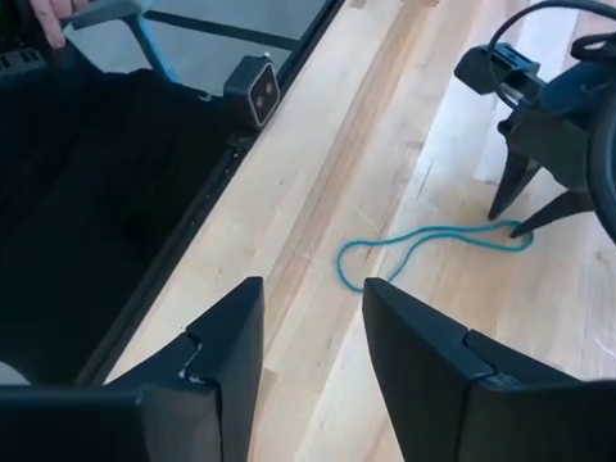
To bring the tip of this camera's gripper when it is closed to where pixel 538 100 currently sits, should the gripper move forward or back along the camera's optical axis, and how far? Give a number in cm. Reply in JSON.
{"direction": "forward", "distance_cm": 12.4}

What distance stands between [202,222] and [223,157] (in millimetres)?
66

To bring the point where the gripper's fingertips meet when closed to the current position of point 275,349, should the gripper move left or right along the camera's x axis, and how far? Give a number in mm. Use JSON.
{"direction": "left", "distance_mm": 27}

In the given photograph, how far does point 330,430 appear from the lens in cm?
26.1

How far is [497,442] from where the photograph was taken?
5.6 centimetres

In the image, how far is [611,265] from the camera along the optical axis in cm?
30.1

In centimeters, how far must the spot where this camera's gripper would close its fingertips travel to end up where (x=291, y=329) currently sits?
19.1

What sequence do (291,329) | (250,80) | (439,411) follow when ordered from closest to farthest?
(439,411), (291,329), (250,80)

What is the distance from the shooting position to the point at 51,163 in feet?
1.929

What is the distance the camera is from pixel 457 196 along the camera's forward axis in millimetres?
336

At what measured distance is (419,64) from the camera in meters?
0.412

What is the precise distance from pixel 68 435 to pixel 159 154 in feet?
1.987

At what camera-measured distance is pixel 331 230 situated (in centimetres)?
32.9

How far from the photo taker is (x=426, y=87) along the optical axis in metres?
0.396

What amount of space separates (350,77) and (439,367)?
0.382m

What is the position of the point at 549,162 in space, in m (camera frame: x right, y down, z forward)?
(0.131, -0.037, 0.233)

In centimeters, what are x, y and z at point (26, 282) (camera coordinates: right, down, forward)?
(-35.6, 6.6, 50.3)

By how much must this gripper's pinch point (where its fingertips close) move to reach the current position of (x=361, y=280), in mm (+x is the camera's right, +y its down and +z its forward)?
(34, 18, 198)

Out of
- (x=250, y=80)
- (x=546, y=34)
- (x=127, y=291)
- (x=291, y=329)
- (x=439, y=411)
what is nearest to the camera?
(x=439, y=411)

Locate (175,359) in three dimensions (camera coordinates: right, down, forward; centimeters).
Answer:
(-2.0, 2.0, 6.3)

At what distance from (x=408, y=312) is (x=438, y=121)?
12.79 inches

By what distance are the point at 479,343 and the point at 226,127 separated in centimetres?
34.1

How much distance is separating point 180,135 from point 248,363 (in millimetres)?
581

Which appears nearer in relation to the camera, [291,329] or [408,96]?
[291,329]

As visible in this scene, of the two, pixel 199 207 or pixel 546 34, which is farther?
pixel 546 34

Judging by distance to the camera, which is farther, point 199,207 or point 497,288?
point 199,207

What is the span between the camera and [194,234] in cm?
33.5
